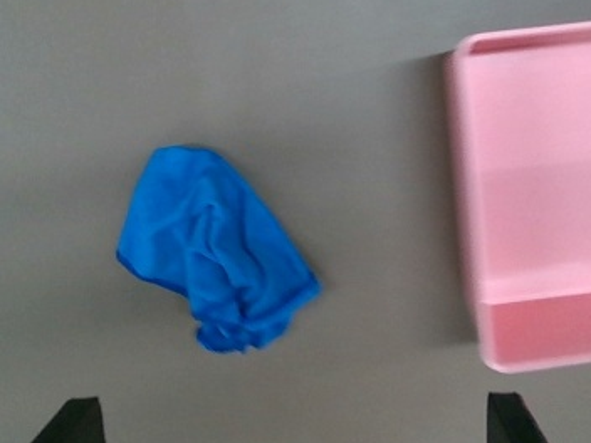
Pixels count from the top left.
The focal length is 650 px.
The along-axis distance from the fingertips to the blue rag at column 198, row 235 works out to 34.4 cm.
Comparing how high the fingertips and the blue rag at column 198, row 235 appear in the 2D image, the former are lower.
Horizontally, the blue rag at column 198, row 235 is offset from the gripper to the left.
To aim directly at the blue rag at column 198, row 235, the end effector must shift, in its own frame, down.
